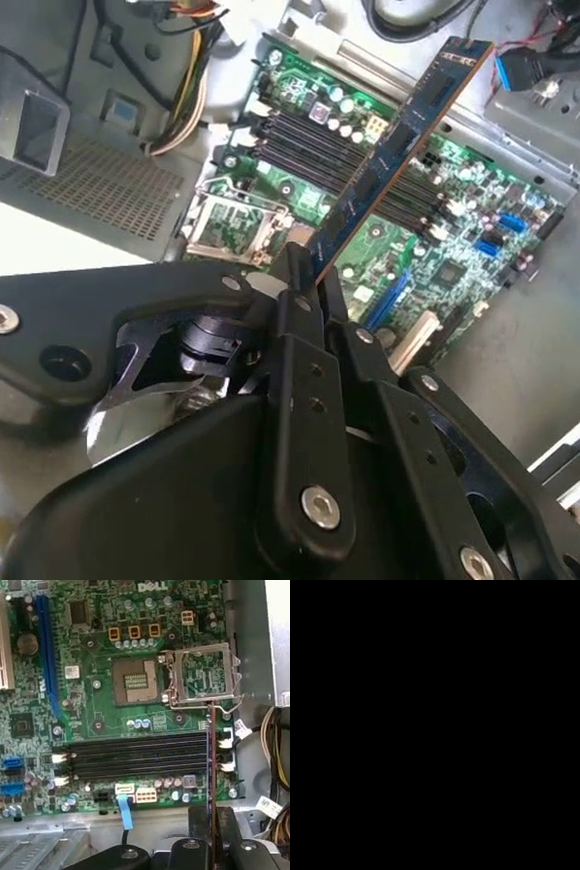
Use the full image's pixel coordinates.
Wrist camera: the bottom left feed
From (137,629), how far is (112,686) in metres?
0.056

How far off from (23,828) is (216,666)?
24.4 cm

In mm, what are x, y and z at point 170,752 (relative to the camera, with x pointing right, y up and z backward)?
(24, -25, -351)

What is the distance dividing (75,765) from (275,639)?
22.7cm

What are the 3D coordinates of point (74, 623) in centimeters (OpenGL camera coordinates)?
(-6.4, 9.3, -35.5)

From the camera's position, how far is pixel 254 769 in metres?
0.359

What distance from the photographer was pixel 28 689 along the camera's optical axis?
1.204ft

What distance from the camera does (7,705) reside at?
37.3 cm

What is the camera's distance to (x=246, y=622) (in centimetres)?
28.0

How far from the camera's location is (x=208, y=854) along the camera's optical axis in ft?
0.371

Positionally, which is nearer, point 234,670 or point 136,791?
point 234,670

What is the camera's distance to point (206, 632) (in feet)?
1.122

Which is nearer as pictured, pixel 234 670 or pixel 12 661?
pixel 234 670

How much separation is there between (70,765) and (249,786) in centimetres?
16.9

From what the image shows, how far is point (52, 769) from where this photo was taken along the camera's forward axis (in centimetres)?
37.3

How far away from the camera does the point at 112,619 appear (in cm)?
35.3

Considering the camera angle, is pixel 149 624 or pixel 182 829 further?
pixel 182 829
